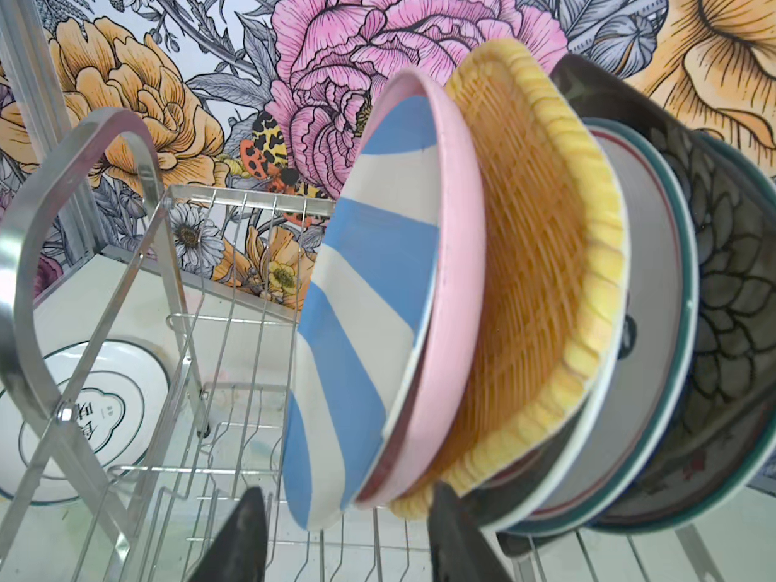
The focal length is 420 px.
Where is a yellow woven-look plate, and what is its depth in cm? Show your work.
Location: (555, 205)
Edge pixels: (500, 470), (549, 81)
Span in the image = sqrt((549 - 500)**2 + (470 - 81)**2) = 392 px
True span ~ 13.4 cm
Distance from the camera = focal length * true span / span in the image = 420 * 13.4 / 392 = 14.4 cm
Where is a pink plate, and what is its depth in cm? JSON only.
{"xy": [416, 436], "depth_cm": 13.7}
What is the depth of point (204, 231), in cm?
68.1
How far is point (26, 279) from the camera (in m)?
0.17
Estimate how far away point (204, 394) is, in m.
0.48
